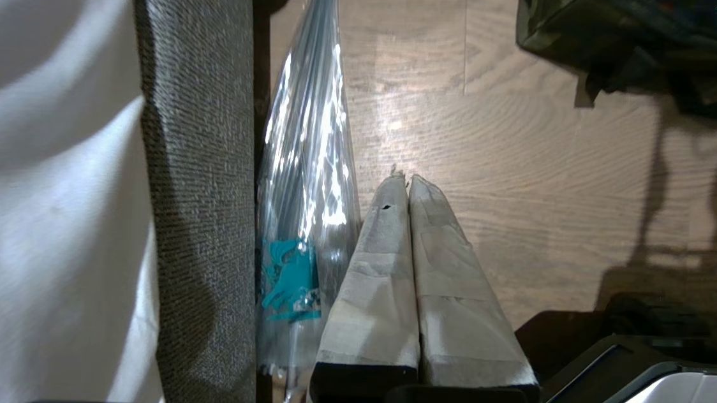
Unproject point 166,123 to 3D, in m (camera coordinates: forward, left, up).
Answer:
(0.268, 0.123, 0.050)

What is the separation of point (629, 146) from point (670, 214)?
110mm

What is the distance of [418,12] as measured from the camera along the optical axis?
55.5 cm

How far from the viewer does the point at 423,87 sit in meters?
0.558

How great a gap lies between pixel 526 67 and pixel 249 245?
16.71 inches

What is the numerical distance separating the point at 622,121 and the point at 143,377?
1.996 ft

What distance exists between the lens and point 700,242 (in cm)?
55.1

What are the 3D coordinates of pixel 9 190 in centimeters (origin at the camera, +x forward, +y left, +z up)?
(15.7, 13.1, 0.4)

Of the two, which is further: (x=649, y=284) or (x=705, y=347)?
(x=649, y=284)

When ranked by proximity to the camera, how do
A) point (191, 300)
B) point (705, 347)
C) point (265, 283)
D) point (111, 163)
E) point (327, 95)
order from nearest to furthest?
point (111, 163) → point (191, 300) → point (705, 347) → point (265, 283) → point (327, 95)

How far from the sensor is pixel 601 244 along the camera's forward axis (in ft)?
1.823

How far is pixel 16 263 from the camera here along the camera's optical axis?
0.152 meters

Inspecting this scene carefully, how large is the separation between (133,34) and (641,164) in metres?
0.599

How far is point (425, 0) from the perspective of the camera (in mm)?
555

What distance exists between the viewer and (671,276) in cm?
55.4

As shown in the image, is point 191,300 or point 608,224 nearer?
point 191,300

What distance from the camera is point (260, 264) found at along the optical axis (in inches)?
19.34

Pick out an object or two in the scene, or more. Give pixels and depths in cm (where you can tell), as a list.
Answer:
- grey sofa (198,198): 30.7 cm
- clear plastic sleeve (309,165)
